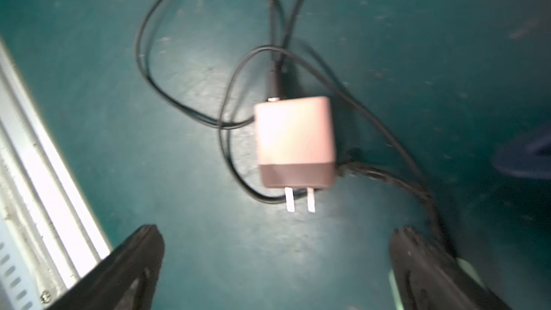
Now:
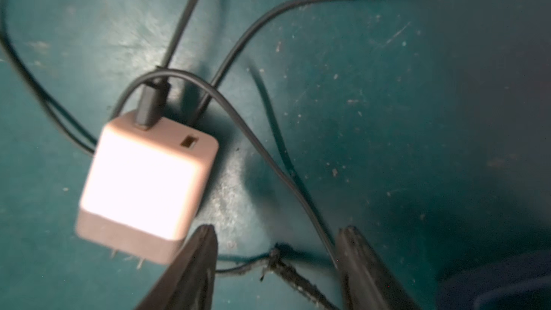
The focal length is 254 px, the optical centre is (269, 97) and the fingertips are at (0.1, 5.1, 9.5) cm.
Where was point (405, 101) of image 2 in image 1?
[423, 5]
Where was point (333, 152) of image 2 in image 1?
[374, 60]
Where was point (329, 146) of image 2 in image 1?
[370, 56]
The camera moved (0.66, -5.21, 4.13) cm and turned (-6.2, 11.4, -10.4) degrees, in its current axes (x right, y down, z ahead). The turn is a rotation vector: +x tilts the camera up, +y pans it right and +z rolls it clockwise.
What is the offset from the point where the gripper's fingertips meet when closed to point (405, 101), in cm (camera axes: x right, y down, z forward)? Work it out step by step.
In image 1: (423, 5)
Lens distortion: small, but non-square pixels can throw off triangulation
Estimated depth ≈ 11.2 cm
Right of the camera = (x - centre x) * depth / focal length = (405 - 269) * 11.2 / 254 = 6.0 cm
Down from the camera = (y - centre y) * depth / focal length = (101 - 97) * 11.2 / 254 = 0.2 cm
Offset = (right, down, depth) - fingertips = (6.0, 0.2, 11.2) - (0.1, 5.1, 9.5) = (5.9, -4.9, 1.7) cm
Would the fingertips close on that exact spot? no
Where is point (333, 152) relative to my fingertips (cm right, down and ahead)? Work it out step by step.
In image 1: (374, 60)
Lens distortion: small
Without the rotation = (374, 60) rotated by (6.2, -11.4, 10.4) degrees = (327, 49)
Shift in y = 49 - 152 = -103 px
Pixels from centre = 49 - 97 = -48 px
Depth = (focal length * move down - pixels from centre * move ahead) / shift = (254 * (-5.21) - (-48) * 4.13) / (-103) = (-1323.34 - (-198.24)) / (-103) = -1125.1 / (-103) = 10.9 cm
Right of the camera ≈ 2.7 cm
Down from the camera ≈ 2.2 cm
Offset = (right, down, depth) - fingertips = (2.7, 2.2, 10.9) - (0.1, 5.1, 9.5) = (2.6, -2.9, 1.4) cm
Would the fingertips close on that exact spot? no
